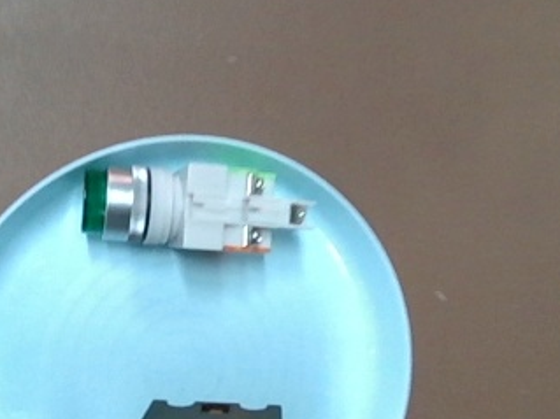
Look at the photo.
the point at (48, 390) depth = 0.25 metres.
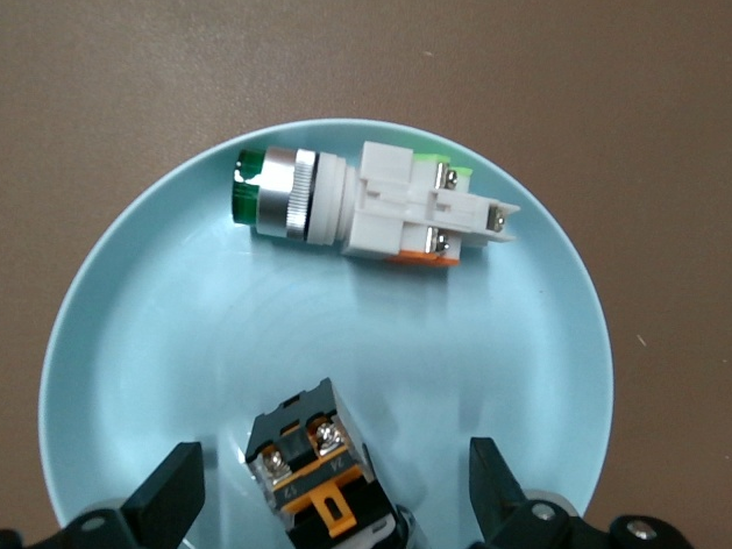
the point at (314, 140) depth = 0.14 metres.
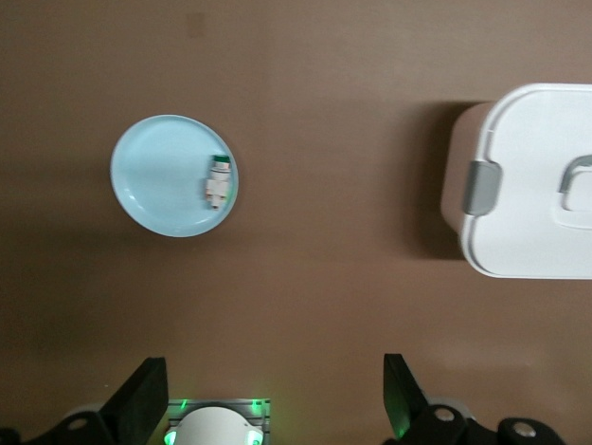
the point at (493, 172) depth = 0.42 metres.
